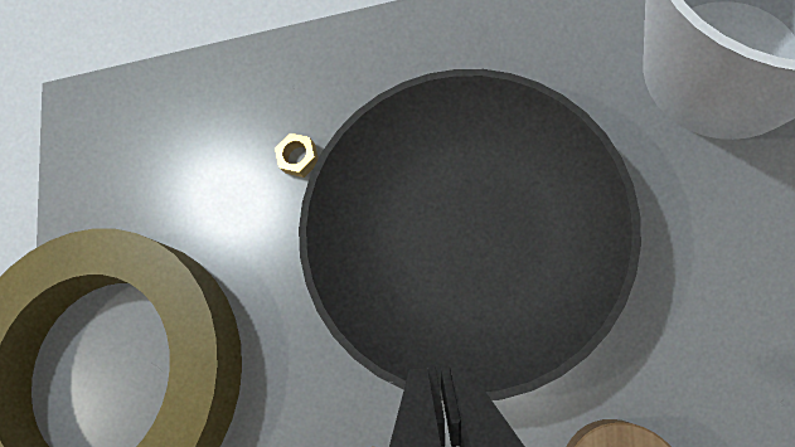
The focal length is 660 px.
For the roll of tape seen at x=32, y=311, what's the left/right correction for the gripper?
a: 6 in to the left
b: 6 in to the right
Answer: a
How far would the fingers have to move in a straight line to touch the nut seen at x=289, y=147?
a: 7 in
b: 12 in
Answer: a
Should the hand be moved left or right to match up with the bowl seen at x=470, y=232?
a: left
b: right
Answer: b
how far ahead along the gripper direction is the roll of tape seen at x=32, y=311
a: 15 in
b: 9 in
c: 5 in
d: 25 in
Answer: c
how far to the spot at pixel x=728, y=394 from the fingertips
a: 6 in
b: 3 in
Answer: a
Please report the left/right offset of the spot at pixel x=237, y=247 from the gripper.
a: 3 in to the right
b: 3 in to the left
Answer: b
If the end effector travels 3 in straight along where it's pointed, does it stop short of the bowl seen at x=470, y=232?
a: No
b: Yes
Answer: b
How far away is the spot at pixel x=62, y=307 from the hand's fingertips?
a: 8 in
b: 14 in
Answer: a
